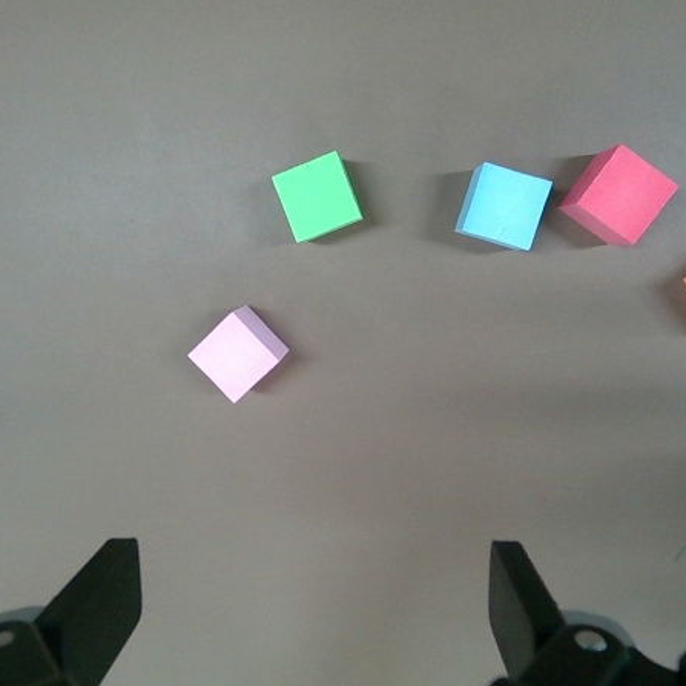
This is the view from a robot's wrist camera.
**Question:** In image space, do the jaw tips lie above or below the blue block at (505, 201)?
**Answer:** In the image, the jaw tips are below the blue block at (505, 201).

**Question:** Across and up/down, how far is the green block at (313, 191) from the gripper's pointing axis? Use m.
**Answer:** Move the gripper 0.02 m to the left and 0.17 m up.

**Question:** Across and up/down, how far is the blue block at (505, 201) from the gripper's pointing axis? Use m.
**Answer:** To line the gripper up with the blue block at (505, 201) in its own frame, it should move 0.14 m to the right and 0.16 m up.

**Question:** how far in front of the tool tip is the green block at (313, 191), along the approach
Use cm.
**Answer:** Approx. 36 cm.

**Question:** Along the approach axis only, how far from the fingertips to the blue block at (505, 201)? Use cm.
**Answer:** Close to 35 cm.

